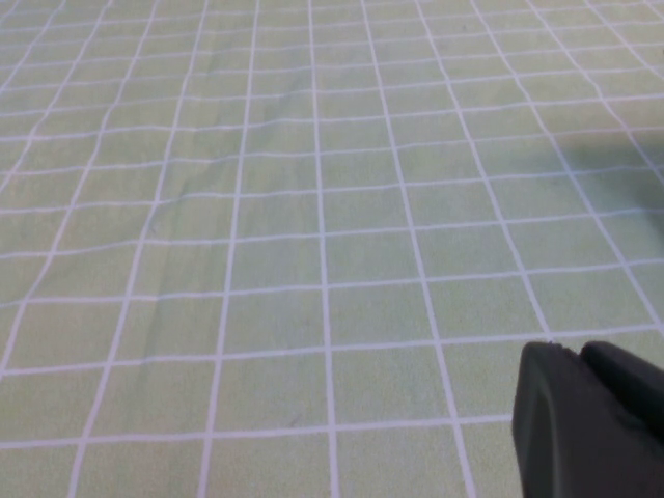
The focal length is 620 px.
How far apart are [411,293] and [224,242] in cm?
10.5

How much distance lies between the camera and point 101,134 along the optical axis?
0.422 metres

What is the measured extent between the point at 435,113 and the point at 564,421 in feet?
1.200

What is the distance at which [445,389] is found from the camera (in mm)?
261

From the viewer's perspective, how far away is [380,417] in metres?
0.253

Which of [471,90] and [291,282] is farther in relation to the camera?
[471,90]

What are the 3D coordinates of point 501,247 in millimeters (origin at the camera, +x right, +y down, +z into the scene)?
(89, -5, 323)

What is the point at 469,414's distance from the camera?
0.252m

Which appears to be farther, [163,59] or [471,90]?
[163,59]

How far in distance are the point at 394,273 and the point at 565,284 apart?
0.081 meters

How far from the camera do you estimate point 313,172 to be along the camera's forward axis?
0.380 metres

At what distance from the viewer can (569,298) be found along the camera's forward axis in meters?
0.294

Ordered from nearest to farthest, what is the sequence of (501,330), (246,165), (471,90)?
(501,330) < (246,165) < (471,90)

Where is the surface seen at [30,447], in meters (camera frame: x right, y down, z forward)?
(-0.118, 0.076, 0.251)

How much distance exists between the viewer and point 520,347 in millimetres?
275

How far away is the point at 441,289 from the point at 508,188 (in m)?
0.092

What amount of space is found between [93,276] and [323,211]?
12.6 centimetres

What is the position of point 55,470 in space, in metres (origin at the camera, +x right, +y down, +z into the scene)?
(-0.105, 0.082, 0.243)

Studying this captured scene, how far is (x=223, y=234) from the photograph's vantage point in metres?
0.342

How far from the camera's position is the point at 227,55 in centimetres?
50.0

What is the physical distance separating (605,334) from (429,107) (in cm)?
21.1

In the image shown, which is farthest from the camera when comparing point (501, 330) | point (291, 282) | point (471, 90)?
point (471, 90)
